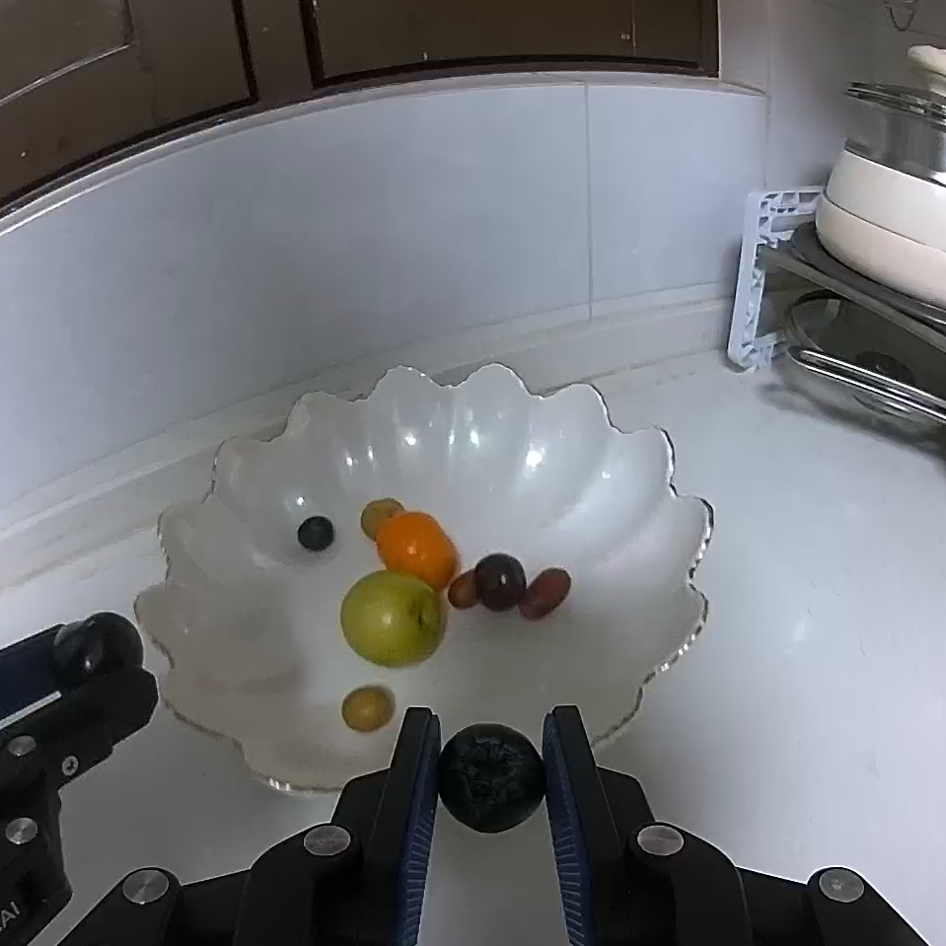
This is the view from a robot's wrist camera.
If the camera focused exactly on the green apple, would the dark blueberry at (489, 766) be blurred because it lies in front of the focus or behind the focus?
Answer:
In front of the focus.
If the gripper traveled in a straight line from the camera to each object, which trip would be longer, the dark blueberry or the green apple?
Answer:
The green apple.
